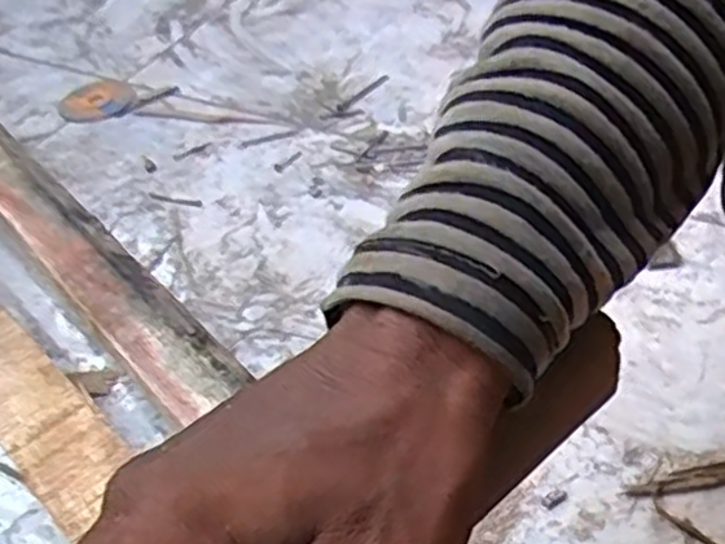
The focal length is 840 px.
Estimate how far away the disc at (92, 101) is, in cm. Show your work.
Edge pixels: (58, 111), (135, 90)
True size ~ 7.8 cm
Size in the image = sqrt((135 - 58)**2 + (111 - 90)**2) = 80 px
Distance = focal length * true size / size in the image = 840 * 7.8 / 80 = 81.9 cm
